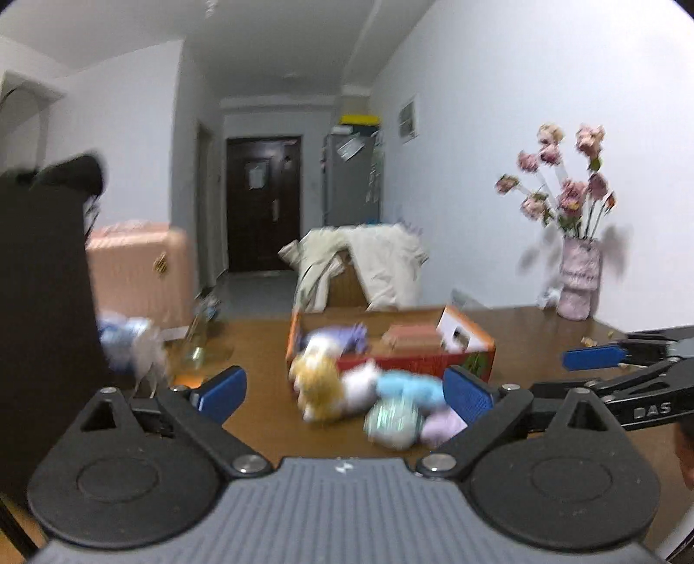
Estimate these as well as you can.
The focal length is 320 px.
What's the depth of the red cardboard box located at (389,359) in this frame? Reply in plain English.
Somewhere near 45.9 cm.
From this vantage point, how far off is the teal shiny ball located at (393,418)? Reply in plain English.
Looks like 34.7 cm.
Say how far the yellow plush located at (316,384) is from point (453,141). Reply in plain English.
They're about 172.8 cm apart.
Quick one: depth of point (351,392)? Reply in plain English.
40.8 cm from the camera.
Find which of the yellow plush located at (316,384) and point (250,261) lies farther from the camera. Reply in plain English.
Point (250,261) is more distant.
